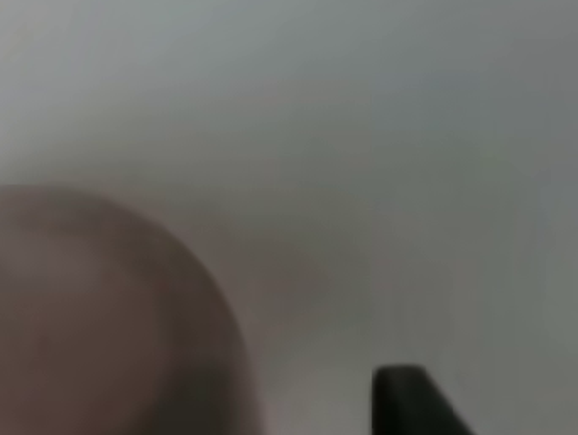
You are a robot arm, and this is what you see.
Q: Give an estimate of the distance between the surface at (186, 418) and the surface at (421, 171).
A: 60 mm.
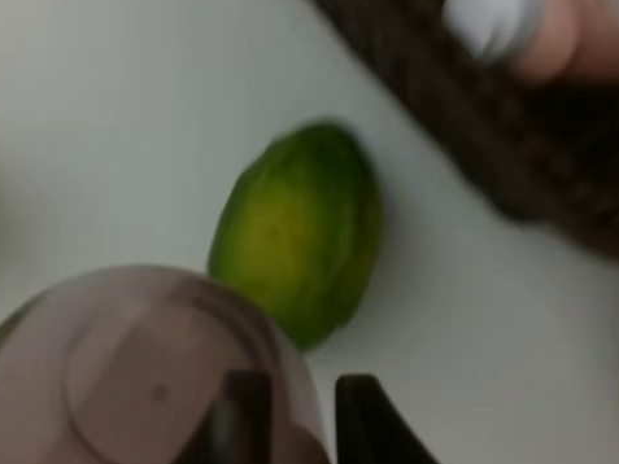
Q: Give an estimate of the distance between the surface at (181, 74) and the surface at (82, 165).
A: 54 mm.
